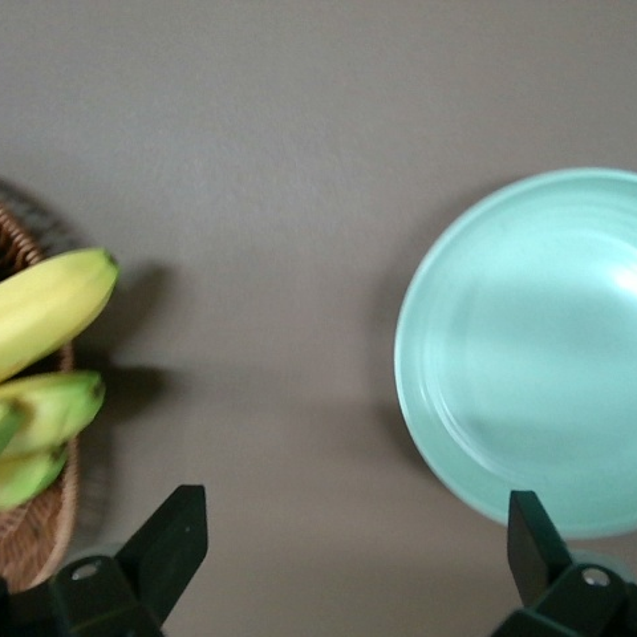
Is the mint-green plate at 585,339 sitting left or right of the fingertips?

Right.

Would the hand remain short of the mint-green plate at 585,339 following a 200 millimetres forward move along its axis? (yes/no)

No.

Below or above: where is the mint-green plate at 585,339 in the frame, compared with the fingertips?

Above.

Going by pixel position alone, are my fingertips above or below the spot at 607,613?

Above.

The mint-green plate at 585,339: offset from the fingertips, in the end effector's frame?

123 millimetres to the right; 42 millimetres up; 136 millimetres forward.

